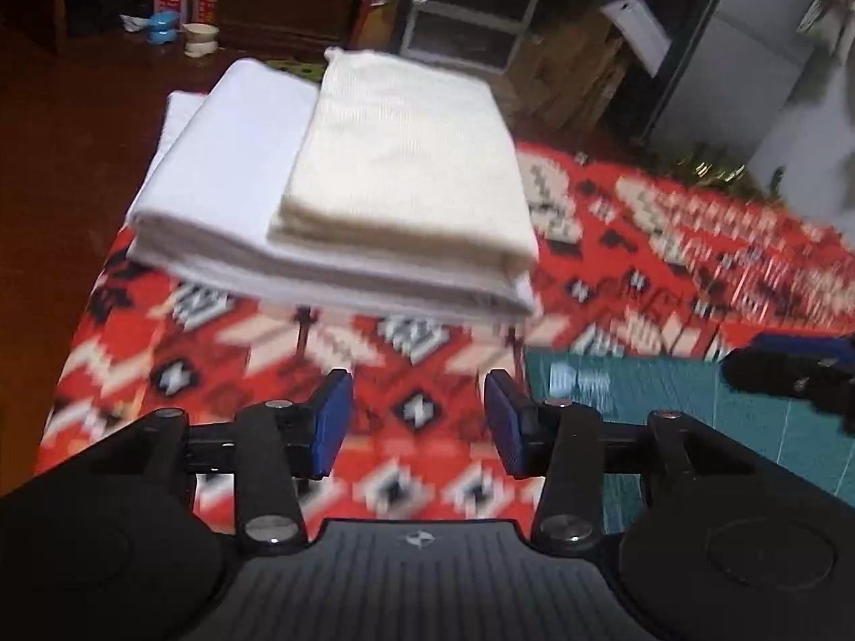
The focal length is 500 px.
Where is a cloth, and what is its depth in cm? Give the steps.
Pixel: (404, 167)
Edge pixels: (303, 141), (521, 180)
Size in the image = √((521 - 303)² + (180 - 141)²) = 221 px
Physical size ≈ 13.7 cm
Depth = focal length × physical size / size in the image = 500 × 13.7 / 221 = 31.0 cm
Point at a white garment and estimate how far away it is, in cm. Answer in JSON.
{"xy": [205, 204], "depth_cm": 26.2}
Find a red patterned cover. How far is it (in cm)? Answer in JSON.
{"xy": [647, 265], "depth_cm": 41.3}
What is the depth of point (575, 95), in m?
1.60
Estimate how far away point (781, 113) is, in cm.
153.6
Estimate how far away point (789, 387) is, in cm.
17.0
